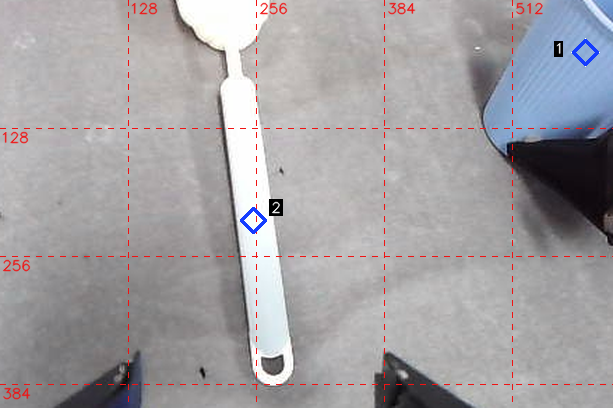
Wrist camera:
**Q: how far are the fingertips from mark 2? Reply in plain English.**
7.2 inches, roughly.

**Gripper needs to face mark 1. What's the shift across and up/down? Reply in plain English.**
The move is 5.9 inches to the right and 2.1 inches up.

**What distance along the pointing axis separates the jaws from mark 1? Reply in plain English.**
7.6 inches from the fingertips.

